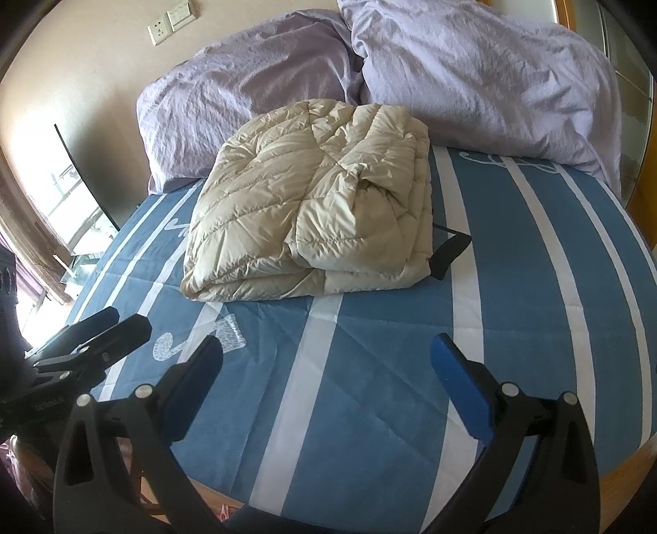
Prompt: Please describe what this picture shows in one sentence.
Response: A folded cream quilted garment lies on a bed with a blue and white striped sheet and two pale purple pillows, while two dark grippers are visible in the foreground.

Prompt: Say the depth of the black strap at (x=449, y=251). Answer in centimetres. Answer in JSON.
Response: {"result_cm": 24.1}

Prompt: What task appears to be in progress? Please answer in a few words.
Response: Folding a puffer jacket

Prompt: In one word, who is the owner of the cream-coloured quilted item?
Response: Unknown

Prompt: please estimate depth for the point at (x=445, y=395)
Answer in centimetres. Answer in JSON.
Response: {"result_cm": 15.5}

